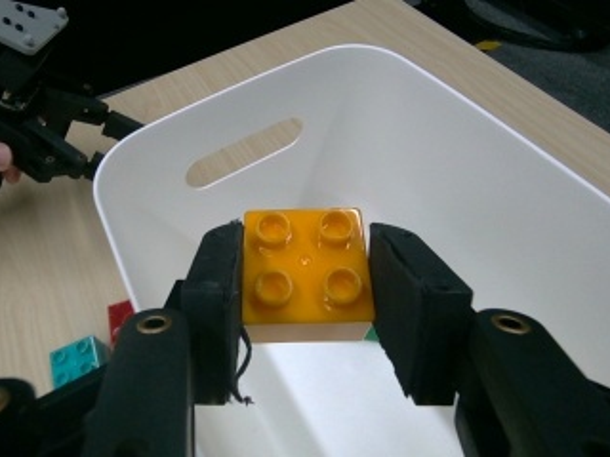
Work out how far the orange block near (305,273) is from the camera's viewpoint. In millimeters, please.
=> 100 millimeters
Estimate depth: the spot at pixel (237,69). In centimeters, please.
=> 47.1 centimeters
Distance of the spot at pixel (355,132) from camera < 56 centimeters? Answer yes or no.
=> yes
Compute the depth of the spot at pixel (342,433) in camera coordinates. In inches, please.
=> 10.3 inches
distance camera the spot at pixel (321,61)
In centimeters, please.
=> 24.0 centimeters
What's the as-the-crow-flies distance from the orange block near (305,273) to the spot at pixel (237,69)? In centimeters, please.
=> 42.5 centimeters
